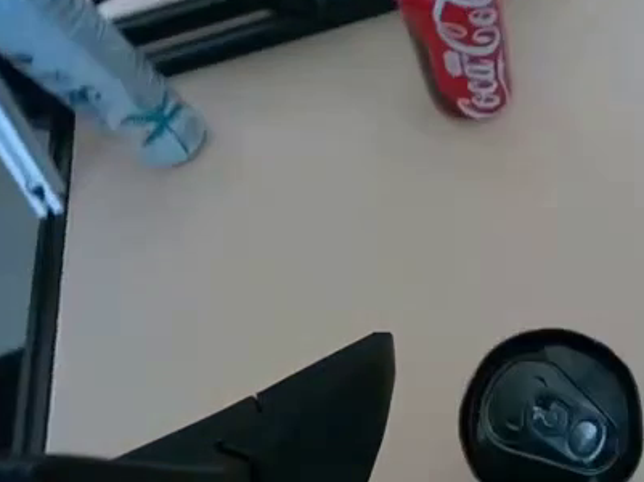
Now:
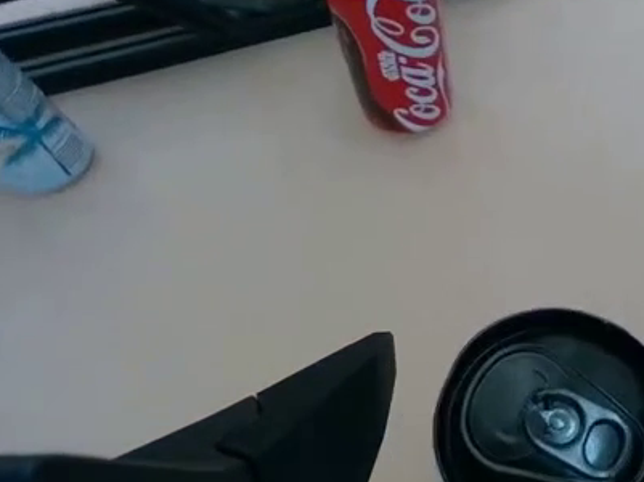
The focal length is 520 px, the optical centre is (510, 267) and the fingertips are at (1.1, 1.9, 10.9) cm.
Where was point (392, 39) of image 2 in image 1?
[456, 40]
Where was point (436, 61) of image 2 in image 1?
[496, 56]
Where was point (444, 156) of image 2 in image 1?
[502, 145]
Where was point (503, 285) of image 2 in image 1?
[545, 281]
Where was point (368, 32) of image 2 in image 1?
[434, 37]
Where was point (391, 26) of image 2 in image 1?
[454, 30]
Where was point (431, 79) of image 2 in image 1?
[491, 72]
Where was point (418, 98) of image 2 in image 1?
[479, 90]
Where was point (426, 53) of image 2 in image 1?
[487, 51]
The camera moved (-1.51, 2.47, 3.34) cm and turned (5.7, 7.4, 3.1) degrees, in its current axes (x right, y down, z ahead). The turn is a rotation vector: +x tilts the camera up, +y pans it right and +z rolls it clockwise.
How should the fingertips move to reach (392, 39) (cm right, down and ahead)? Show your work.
Same point in image 1: (456, 40)
Lens distortion: small
Without the rotation = (456, 40) rotated by (-5.7, -7.4, -3.1) degrees = (379, 100)
Disparity in y = 100 − 39 = 61 px
Pixels from centre = 100 − 267 = -167 px
Depth = (focal length × move down − pixels from centre × move ahead) / disparity = (520 × 2.47 − (-167) × 3.34) / 61 = (1284.4 − (-557.78)) / 61 = 1842.18 / 61 = 30.2 cm
Right of the camera = (x − centre x) × depth / focal length = (392 − 510) × 30.2 / 520 = -6.9 cm
Down from the camera = (y − centre y) × depth / focal length = (39 − 267) × 30.2 / 520 = -13.2 cm
Offset = (right, down, depth) − fingertips = (-6.9, -13.2, 30.2) − (1.1, 1.9, 10.9) = (-8.0, -15.1, 19.3) cm
Would closing now pinch that exact spot? no
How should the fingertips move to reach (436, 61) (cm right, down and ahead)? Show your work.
Same point in image 1: (496, 56)
Lens distortion: small
Without the rotation = (496, 56) rotated by (-5.7, -7.4, -3.1) degrees = (420, 115)
Disparity in y = 115 − 61 = 54 px
Pixels from centre = 115 − 267 = -152 px
Depth = (focal length × move down − pixels from centre × move ahead) / disparity = (520 × 2.47 − (-152) × 3.34) / 54 = (1284.4 − (-507.68)) / 54 = 1792.08 / 54 = 33.2 cm
Right of the camera = (x − centre x) × depth / focal length = (436 − 510) × 33.2 / 520 = -4.7 cm
Down from the camera = (y − centre y) × depth / focal length = (61 − 267) × 33.2 / 520 = -13.2 cm
Offset = (right, down, depth) − fingertips = (-4.7, -13.2, 33.2) − (1.1, 1.9, 10.9) = (-5.8, -15.1, 22.3) cm
Would closing now pinch that exact spot? no
